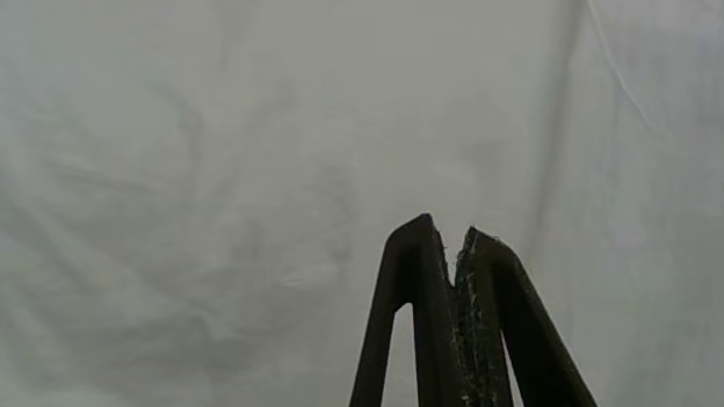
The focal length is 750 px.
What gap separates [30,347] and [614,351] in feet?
0.832

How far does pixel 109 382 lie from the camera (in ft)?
1.105

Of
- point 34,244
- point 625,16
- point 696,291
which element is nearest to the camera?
point 696,291

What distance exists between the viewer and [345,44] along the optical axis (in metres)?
0.348

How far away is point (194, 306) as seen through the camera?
13.12 inches

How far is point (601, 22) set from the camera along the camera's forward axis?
312mm

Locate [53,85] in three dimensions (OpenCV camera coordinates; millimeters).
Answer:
(-140, -53, 356)

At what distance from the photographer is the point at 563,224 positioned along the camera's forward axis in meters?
0.299

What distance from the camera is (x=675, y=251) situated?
284 mm

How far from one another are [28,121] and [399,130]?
16.8cm

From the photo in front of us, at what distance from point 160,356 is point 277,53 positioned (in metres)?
0.146

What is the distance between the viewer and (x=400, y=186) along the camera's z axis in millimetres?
320

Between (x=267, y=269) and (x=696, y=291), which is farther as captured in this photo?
(x=267, y=269)

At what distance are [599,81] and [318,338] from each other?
158mm

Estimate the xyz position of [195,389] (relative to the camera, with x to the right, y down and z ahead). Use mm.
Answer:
(-75, 84, 335)

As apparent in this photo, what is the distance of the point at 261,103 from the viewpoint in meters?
0.340

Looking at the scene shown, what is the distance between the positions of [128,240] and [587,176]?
19.9 cm

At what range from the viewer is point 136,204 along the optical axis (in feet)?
1.105

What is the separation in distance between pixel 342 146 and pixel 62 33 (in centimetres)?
15.0

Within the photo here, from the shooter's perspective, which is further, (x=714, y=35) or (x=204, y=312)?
(x=204, y=312)

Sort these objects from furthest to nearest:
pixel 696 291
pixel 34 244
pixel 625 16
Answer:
pixel 34 244 > pixel 625 16 > pixel 696 291

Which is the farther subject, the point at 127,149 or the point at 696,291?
the point at 127,149

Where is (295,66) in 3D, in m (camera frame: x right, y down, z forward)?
(-0.029, -0.060, 0.345)
